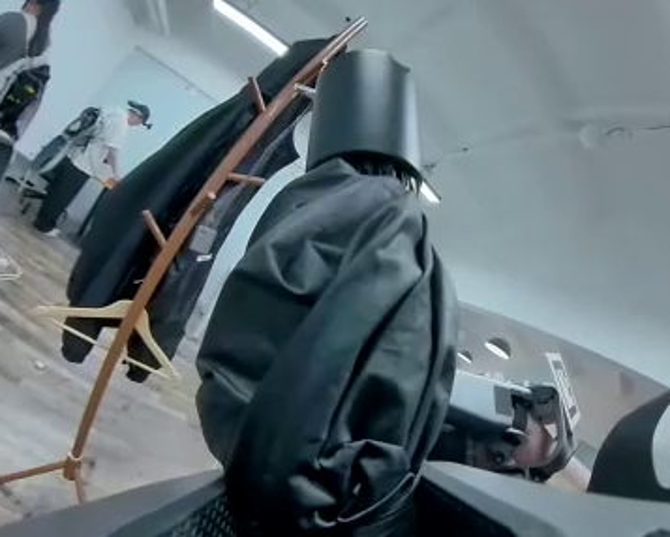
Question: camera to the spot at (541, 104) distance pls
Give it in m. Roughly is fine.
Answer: The spot at (541, 104) sits 2.41 m from the camera.

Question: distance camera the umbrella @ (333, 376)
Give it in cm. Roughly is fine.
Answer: The camera is separated from the umbrella @ (333, 376) by 8 cm.

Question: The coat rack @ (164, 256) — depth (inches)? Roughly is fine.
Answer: Seen from the camera, the coat rack @ (164, 256) lies at a depth of 25 in.

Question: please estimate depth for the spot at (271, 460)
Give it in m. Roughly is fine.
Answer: The z-distance from the camera to the spot at (271, 460) is 0.07 m.

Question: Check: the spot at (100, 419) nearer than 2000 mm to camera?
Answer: yep

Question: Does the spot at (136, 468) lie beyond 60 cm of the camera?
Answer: yep

